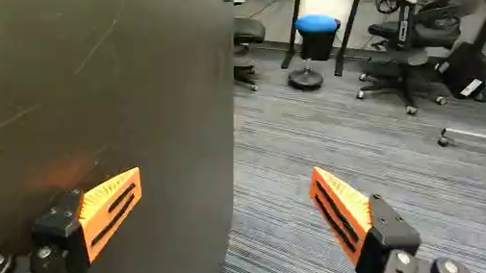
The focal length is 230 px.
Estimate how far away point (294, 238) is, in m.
1.031
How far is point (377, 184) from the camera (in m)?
1.241
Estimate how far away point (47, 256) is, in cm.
10.2
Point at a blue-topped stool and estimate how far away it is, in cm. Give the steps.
Location: (319, 30)
Opposite edges: (309, 89), (319, 14)
Span in the image = sqrt((319 - 309)^2 + (89 - 14)^2) = 76 px
True span: about 60.4 cm
Depth = focal length * true span / span in the image = 230 * 60.4 / 76 = 182.8 cm
